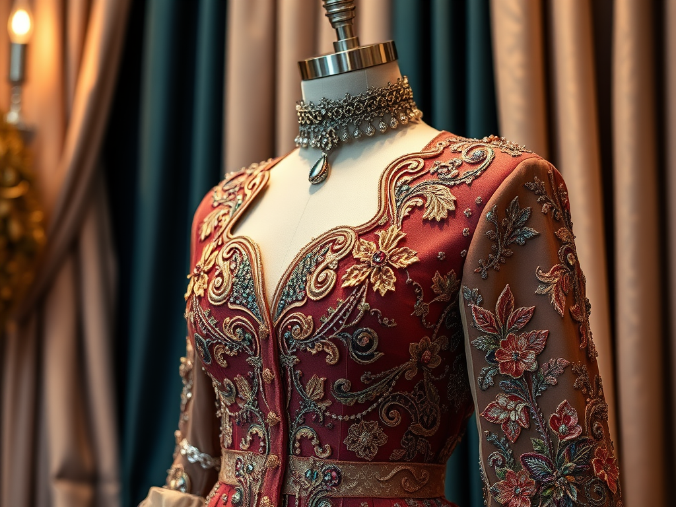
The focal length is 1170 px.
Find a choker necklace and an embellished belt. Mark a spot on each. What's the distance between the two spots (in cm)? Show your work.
Choker necklace: at (352, 119), depth: about 122.2 cm
Embellished belt: at (338, 475), depth: about 111.8 cm
Gap in the image plane: about 35.3 cm
Depth gap = 122.2 - 111.8 = 10.4 cm
Distance = sqrt(gap in the image plane^2 + depth gap^2) = sqrt(35.3^2 + 10.4^2) = 36.8 cm
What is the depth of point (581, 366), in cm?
108.5
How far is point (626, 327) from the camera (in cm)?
142.2
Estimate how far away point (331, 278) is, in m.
1.120
